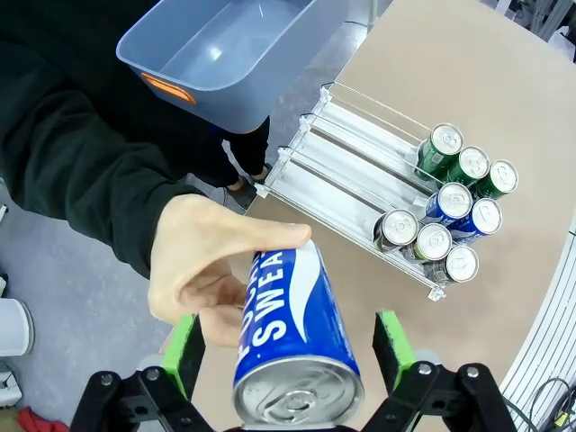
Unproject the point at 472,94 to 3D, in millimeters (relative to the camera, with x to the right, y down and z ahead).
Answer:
(391, -263, 579)

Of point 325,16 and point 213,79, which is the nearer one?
point 325,16

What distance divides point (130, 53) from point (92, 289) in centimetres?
165.5

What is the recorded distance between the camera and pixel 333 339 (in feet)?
0.378

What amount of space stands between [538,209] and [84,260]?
203.3 centimetres

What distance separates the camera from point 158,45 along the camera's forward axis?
0.361m

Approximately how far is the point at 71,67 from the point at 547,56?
1.022 m

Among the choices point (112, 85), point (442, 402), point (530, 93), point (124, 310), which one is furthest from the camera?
point (124, 310)

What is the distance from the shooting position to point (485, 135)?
56.0cm

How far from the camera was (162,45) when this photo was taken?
36.5 cm

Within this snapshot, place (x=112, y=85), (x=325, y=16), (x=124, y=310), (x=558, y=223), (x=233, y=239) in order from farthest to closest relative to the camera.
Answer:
(x=124, y=310) → (x=558, y=223) → (x=112, y=85) → (x=325, y=16) → (x=233, y=239)

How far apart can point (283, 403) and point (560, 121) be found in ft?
2.688

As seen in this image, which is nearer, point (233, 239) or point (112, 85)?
point (233, 239)

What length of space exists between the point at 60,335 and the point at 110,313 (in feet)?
1.480

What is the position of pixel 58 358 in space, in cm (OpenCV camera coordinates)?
(-141.6, 86.3, 149.6)

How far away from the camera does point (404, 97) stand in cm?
59.8

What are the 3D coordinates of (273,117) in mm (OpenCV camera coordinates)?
(-85, -529, 1644)

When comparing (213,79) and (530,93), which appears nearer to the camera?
(213,79)

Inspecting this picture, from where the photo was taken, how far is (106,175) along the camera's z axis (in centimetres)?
24.6

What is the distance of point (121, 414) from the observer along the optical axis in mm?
82

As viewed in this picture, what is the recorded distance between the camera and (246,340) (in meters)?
0.126

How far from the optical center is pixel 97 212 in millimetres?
244

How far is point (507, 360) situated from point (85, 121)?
0.759m
